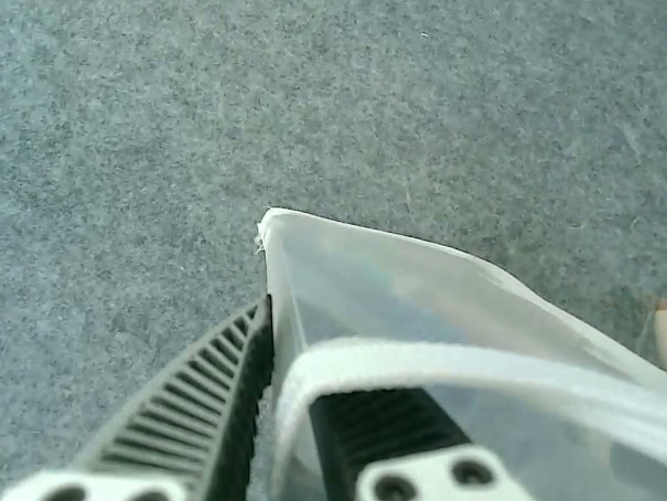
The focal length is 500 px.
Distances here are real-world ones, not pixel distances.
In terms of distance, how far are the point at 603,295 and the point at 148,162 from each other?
0.260 metres

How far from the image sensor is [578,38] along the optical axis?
1.005 feet

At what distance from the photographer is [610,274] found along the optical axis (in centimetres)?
28.5

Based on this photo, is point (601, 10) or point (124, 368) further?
point (601, 10)

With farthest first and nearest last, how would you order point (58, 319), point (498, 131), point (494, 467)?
point (498, 131) > point (58, 319) > point (494, 467)

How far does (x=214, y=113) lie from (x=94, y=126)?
0.063 meters

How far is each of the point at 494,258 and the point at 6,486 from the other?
272 millimetres

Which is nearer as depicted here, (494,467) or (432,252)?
(494,467)

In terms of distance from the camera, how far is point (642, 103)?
30.3 cm

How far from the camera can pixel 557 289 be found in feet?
0.920

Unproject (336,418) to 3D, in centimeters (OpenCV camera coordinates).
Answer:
(0.1, 3.2, 9.4)

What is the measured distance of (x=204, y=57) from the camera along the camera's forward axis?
27.8 cm

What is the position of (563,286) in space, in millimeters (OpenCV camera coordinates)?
(129, 20, 281)

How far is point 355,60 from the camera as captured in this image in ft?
0.951

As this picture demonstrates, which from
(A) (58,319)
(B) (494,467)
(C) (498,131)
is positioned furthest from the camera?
(C) (498,131)

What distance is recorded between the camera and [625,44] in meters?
0.308

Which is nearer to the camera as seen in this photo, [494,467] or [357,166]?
[494,467]

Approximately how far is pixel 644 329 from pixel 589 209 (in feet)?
0.242

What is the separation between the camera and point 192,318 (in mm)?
255

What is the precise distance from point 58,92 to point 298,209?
0.460 ft

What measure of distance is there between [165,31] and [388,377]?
253 mm

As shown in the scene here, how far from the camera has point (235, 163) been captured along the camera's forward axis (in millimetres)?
271

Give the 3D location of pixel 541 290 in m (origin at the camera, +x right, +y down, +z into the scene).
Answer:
(0.116, 0.022, 0.280)
